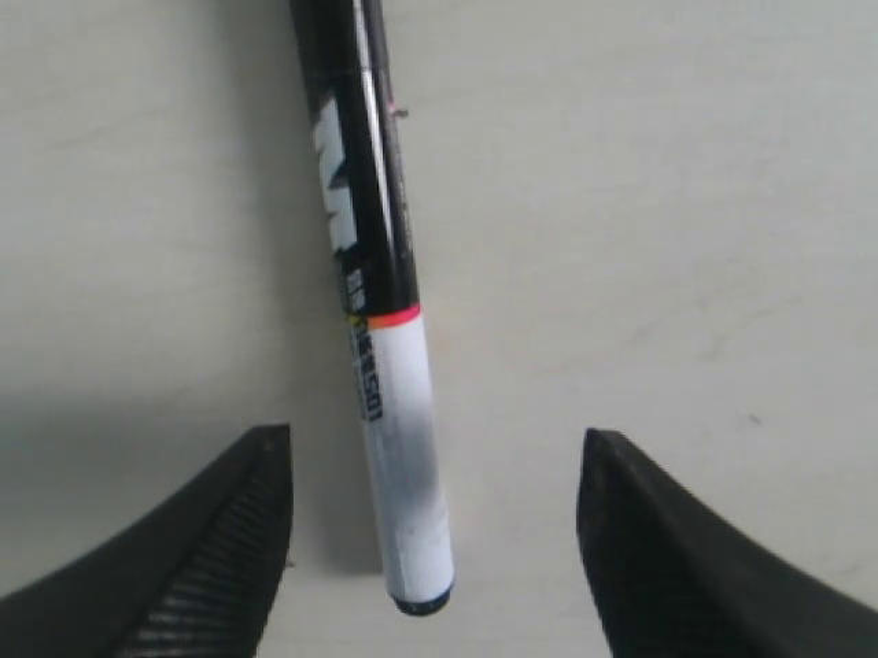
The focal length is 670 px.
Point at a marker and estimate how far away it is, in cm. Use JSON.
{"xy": [343, 44], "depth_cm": 10.6}
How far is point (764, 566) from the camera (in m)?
0.077
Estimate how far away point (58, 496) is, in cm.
14.6
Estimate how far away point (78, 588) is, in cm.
6.8
